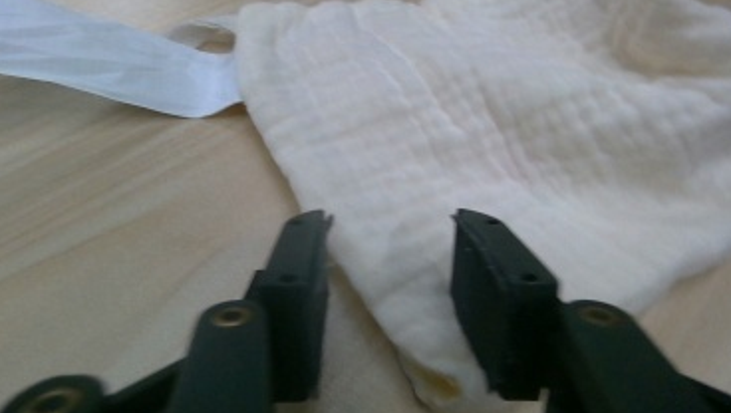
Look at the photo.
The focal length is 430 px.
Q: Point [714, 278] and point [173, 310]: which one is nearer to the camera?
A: The nearer one is point [173, 310].
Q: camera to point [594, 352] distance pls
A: Close to 61mm.
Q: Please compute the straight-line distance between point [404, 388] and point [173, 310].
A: They're about 59mm apart.
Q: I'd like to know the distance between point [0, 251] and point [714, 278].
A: Straight line: 198mm.
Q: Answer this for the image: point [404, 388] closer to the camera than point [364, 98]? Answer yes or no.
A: yes
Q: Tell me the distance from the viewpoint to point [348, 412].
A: I'd say 99mm.
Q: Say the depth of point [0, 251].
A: 103mm.
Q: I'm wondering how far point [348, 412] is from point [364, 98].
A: About 86mm apart.
